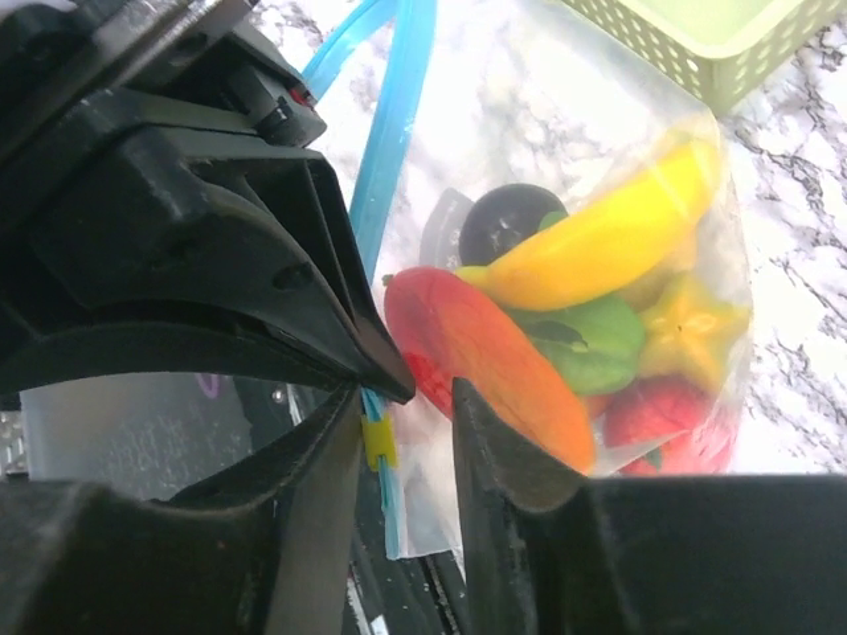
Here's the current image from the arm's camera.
from the fingertips, is the basket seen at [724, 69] under 20 centimetres away
No.

